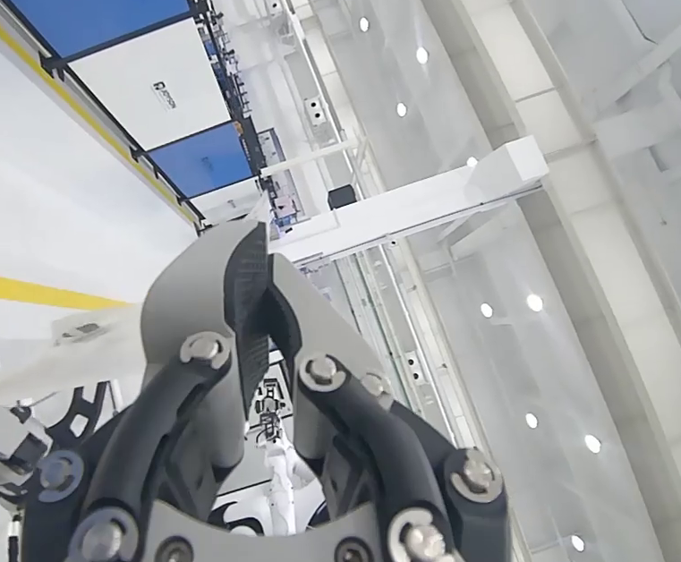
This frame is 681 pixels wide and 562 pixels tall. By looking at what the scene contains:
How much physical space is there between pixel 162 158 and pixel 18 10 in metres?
2.15

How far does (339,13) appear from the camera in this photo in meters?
7.70

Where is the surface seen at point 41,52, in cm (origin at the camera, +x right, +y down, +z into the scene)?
(-193.4, -150.1, 239.2)

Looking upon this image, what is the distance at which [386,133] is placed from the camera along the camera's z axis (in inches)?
301.82

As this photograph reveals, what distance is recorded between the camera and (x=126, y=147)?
3.68m

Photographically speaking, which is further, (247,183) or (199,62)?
(247,183)

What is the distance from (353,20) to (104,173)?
255.09 inches

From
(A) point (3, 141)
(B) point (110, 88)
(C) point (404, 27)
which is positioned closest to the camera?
(A) point (3, 141)

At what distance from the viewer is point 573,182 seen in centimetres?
526.8

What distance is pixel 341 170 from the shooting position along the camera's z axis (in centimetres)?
774.8

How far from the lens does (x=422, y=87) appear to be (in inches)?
262.69

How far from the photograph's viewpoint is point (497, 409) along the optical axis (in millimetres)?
7436

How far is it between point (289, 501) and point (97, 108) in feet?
10.37

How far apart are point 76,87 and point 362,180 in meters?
5.58

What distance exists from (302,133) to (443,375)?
489.7 cm

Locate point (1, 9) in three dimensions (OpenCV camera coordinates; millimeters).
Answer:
(-1907, -1550, 1998)

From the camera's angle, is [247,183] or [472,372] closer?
[247,183]

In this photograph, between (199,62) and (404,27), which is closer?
(199,62)

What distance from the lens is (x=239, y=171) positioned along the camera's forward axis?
511.2cm

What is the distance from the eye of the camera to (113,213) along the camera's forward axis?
300.9 cm

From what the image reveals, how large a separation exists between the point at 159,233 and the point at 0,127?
2.31 metres

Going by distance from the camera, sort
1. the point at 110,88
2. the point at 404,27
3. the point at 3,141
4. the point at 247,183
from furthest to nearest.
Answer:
the point at 404,27
the point at 247,183
the point at 110,88
the point at 3,141

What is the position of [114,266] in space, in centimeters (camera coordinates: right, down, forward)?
(-157.0, -9.8, 279.2)
